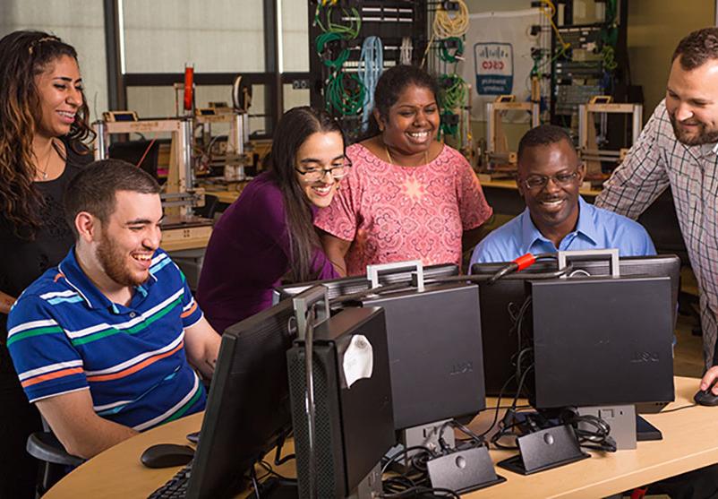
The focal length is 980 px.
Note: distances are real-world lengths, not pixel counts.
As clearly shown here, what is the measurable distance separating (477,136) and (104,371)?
6504 mm

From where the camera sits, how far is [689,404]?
2.25 metres

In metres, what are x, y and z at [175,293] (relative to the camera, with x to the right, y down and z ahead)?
(-0.44, 0.10, 2.34)

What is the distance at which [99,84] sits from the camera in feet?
26.5

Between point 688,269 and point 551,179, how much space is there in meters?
3.48

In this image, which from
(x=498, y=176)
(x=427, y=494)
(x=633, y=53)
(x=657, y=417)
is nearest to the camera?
(x=427, y=494)

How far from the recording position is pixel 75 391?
2023 millimetres

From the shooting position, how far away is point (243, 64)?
29.1 feet

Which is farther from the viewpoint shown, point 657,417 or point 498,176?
point 498,176

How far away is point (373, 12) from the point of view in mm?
5109

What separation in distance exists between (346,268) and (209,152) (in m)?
3.42

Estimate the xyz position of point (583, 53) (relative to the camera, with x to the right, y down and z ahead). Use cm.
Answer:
(158, -138, 691)

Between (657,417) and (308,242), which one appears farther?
(308,242)

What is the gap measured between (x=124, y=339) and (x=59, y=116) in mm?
838

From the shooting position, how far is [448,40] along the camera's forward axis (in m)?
5.95

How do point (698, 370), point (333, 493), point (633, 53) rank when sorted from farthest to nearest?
point (633, 53), point (698, 370), point (333, 493)

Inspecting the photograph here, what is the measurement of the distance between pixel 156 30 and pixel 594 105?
4146mm

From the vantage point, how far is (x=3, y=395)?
96.7 inches

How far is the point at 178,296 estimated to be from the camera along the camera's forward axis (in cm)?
234

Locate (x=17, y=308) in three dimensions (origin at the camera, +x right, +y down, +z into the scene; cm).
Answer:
(-72, 12, 206)

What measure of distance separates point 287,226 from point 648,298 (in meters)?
1.00

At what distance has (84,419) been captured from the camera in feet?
6.63
